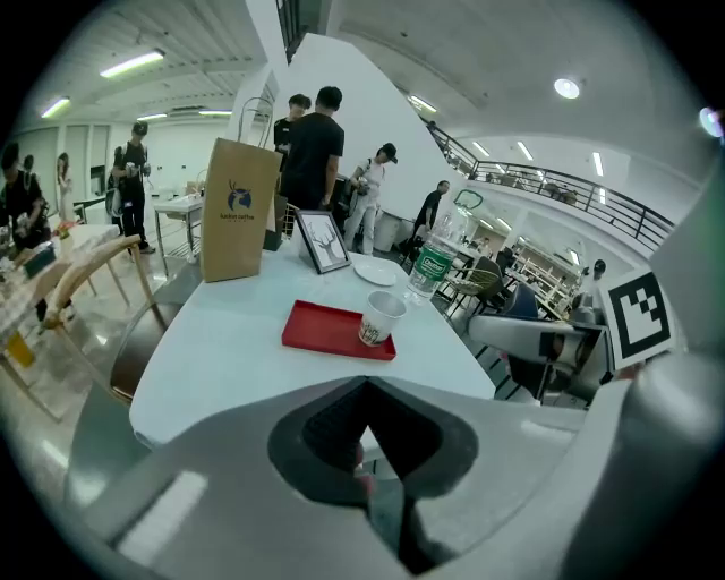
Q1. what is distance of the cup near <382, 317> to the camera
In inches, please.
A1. about 10 inches

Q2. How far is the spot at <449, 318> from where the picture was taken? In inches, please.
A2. about 76 inches

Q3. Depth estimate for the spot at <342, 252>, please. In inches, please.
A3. about 22 inches

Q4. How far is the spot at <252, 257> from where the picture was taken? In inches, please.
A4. about 13 inches

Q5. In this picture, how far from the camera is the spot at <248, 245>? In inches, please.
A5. about 12 inches

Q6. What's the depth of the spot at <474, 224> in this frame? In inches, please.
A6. about 163 inches

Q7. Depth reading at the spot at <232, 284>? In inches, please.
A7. about 12 inches

